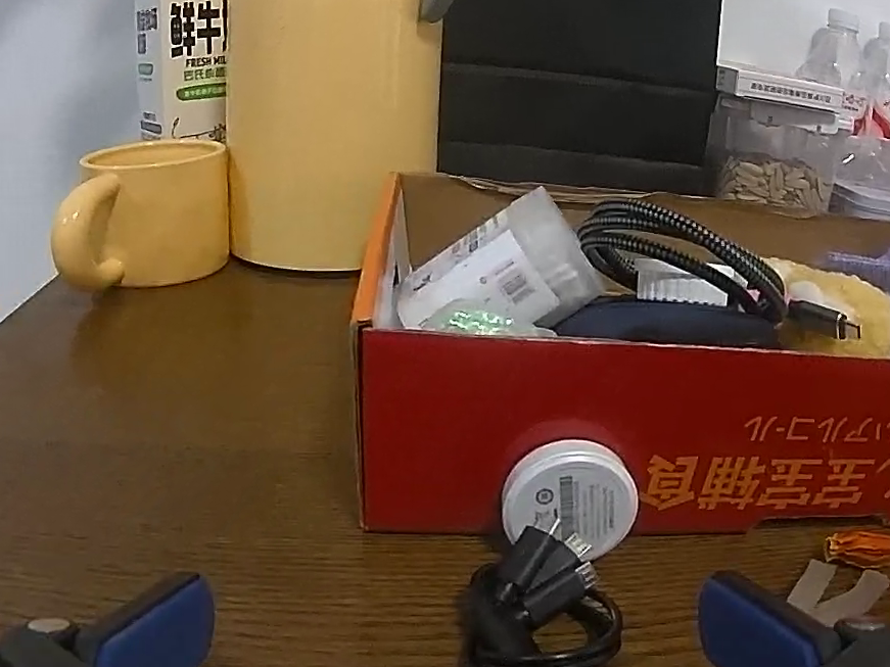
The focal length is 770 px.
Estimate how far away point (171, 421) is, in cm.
29.5
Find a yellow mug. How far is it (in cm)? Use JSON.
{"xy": [146, 213], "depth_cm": 41.1}
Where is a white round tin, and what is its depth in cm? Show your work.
Pixel: (570, 495)
Edges: (561, 535), (583, 440)
Size in the image = √((583 - 561)² + (535 - 440)²) = 98 px
Physical size ≈ 2.9 cm
Depth = focal length × physical size / size in the image = 770 × 2.9 / 98 = 22.8 cm
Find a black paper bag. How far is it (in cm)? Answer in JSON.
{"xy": [586, 14], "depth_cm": 53.1}
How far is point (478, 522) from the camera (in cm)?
23.7
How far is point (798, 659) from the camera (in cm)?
9.8
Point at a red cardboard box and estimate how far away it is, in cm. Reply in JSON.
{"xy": [749, 423], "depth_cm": 22.1}
